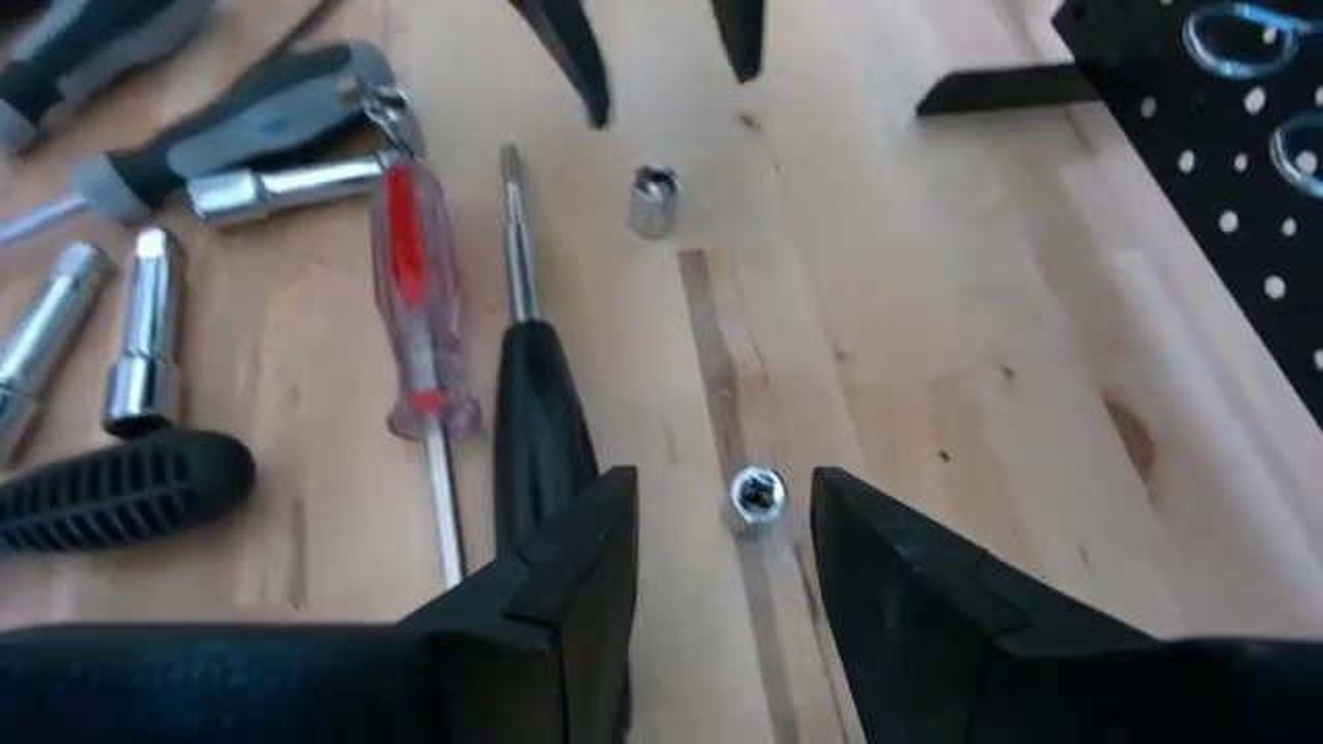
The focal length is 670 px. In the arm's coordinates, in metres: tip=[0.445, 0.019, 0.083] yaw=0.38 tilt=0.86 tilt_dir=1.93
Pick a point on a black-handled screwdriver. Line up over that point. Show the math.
Black-handled screwdriver: at (286, 112)
Going straight down, the gripper lands at: (693, 591)
Error right in the image ≈ -0.135 m
Error up in the image ≈ 0.143 m
Image right, in the arm's axes = (cos(yaw), sin(yaw)) = (cos(0.38), sin(0.38)) = (0.929, 0.371)
Image up, in the arm's axes = (-sin(yaw), cos(yaw)) = (-0.371, 0.929)
Move = error right × image right + error up × image up = -0.135 × (0.929, 0.371) + 0.143 × (-0.371, 0.929) = (-0.178, 0.083) m
Target = tip + move = (0.445, 0.019) + (-0.178, 0.083) = (0.267, 0.102) m
Distance to move = √((-0.178)² + 0.083²) = 0.196 m
Lined up to begin with (within 0.02 m)? 0.196 ≥ 0.02, so no
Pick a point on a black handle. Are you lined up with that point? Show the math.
Black handle: at (145, 488)
Going straight down, the gripper lands at: (693, 591)
Error right in the image ≈ -0.133 m
Error up in the image ≈ 0.014 m
Image right, in the arm's axes = (cos(yaw), sin(yaw)) = (cos(0.38), sin(0.38)) = (0.929, 0.371)
Image up, in the arm's axes = (-sin(yaw), cos(yaw)) = (-0.371, 0.929)
Move = error right × image right + error up × image up = -0.133 × (0.929, 0.371) + 0.014 × (-0.371, 0.929) = (-0.129, -0.036) m
Target = tip + move = (0.445, 0.019) + (-0.129, -0.036) = (0.316, -0.017) m
Distance to move = √((-0.129)² + (-0.036)²) = 0.134 m
Lined up (within 0.02 m)? 0.134 ≥ 0.02, so no
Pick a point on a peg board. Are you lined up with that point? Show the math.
Peg board: at (1202, 120)
Going straight down, the gripper lands at: (693, 591)
Error right in the image ≈ 0.164 m
Error up in the image ≈ 0.140 m
Image right, in the arm's axes = (cos(yaw), sin(yaw)) = (cos(0.38), sin(0.38)) = (0.929, 0.371)
Image up, in the arm's axes = (-sin(yaw), cos(yaw)) = (-0.371, 0.929)
Move = error right × image right + error up × image up = 0.164 × (0.929, 0.371) + 0.140 × (-0.371, 0.929) = (0.100, 0.191) m
Target = tip + move = (0.445, 0.019) + (0.100, 0.191) = (0.545, 0.210) m
Distance to move = √(0.100² + 0.191²) = 0.216 m
Lined up (within 0.02 m)? 0.216 ≥ 0.02, so no
